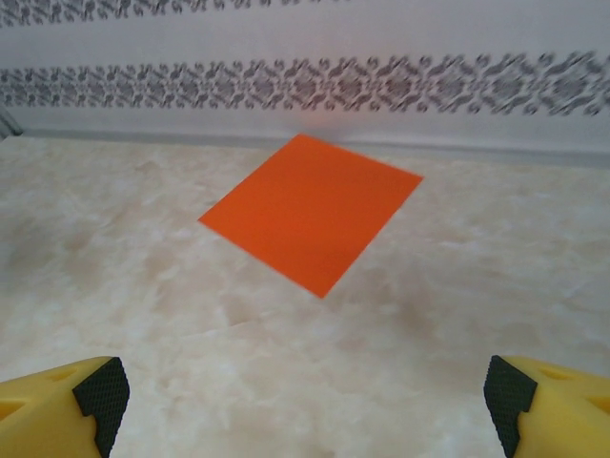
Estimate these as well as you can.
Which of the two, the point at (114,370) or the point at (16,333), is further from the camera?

The point at (16,333)

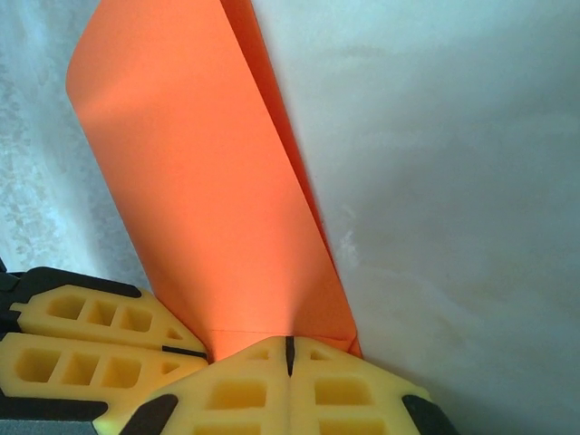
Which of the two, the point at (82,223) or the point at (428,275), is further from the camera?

The point at (82,223)

